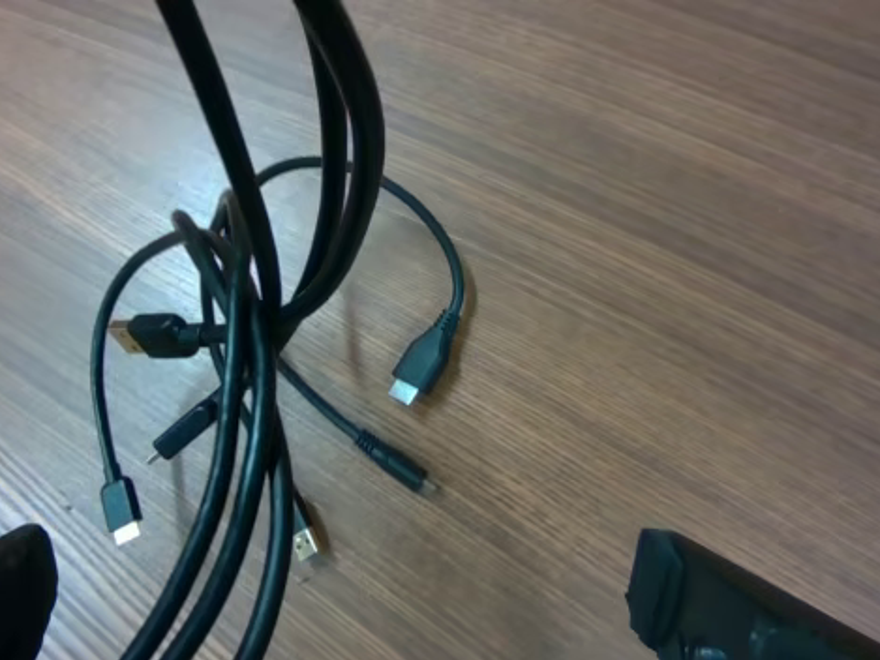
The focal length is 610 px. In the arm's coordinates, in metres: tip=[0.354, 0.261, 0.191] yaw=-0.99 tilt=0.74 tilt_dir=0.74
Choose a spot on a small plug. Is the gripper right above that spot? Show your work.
Small plug: at (426, 355)
Where the gripper would land: (415, 537)
Offset right in the picture ~ 0.008 m
Offset up in the picture ~ 0.087 m
Picture right, in the arm's axes = (cos(yaw), sin(yaw)) = (cos(-0.99), sin(-0.99)) = (0.549, -0.836)
Picture up, in the arm's axes = (-sin(yaw), cos(yaw)) = (0.836, 0.549)
Move = offset right * picture right + offset up * picture up = 0.008 * (0.549, -0.836) + 0.087 * (0.836, 0.549) = (0.077, 0.041) m
Target = tip + move = (0.354, 0.261) + (0.077, 0.041) = (0.431, 0.302) m
Length of the move = sqrt(0.077**2 + 0.041**2) = 0.087 m
Lined up (within 0.02 m)? 0.087 >= 0.02, so no
